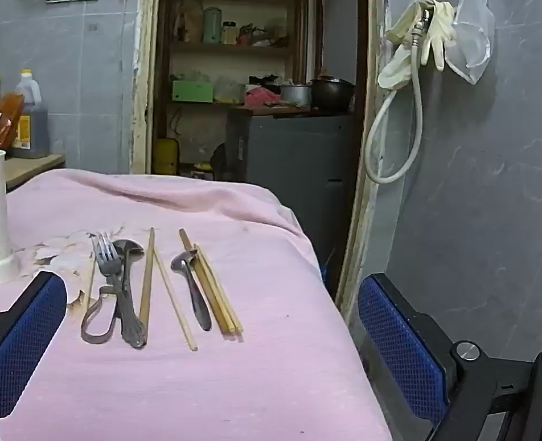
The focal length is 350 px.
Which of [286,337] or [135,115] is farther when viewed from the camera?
[135,115]

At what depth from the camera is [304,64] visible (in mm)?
2065

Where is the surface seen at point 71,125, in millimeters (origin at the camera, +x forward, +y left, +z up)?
(863, 570, 265)

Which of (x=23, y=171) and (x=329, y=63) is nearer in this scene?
(x=23, y=171)

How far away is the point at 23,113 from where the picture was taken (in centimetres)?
73.2

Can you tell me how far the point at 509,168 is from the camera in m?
0.633

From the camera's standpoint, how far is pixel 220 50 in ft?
6.817

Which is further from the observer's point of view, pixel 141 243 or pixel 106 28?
pixel 106 28

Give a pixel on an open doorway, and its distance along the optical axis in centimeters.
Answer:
(252, 20), 206.0 centimeters

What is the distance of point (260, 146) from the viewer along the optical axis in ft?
4.433

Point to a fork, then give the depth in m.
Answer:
(107, 254), 0.364 m

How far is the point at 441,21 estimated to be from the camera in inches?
28.05

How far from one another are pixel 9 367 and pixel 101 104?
0.973 metres

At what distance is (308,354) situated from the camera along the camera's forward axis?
0.259m

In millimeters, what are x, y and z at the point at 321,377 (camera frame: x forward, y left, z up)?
(237, -40, -114)

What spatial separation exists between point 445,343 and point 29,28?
1.146 m

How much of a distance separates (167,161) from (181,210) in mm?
1473

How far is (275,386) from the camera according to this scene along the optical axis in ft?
0.742

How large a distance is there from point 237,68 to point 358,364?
2.197m
